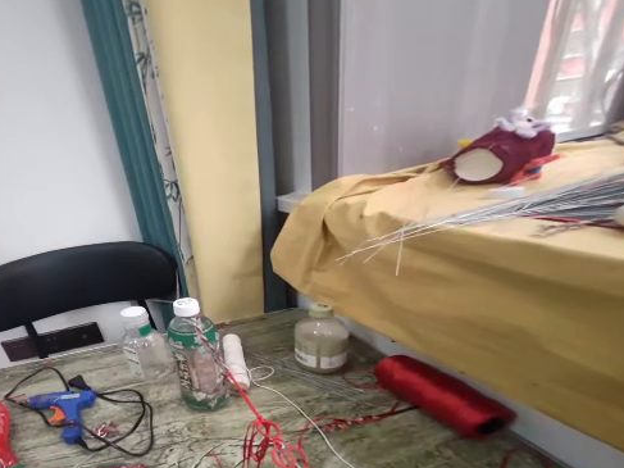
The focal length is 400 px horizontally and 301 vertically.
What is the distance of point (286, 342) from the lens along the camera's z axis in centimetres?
72.7

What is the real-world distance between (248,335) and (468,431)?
358 mm

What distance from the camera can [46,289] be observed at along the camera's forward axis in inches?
27.36

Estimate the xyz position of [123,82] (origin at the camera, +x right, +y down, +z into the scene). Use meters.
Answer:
(-0.296, -0.340, 0.670)

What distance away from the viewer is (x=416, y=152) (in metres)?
0.712

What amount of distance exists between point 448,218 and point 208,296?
0.423 metres

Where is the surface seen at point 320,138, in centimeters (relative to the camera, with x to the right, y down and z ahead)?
(0.5, -17.5, 66.1)

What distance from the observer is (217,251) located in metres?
0.711

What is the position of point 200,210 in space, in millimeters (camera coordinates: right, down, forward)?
(-166, -56, 659)

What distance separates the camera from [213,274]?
73.3cm

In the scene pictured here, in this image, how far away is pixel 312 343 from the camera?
611mm

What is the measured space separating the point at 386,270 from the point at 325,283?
130mm

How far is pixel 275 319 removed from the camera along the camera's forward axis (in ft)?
2.705

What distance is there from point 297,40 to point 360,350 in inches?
23.77

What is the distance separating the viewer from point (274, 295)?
83.8cm

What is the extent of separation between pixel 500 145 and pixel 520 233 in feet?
0.744

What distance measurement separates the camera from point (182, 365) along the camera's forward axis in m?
0.479
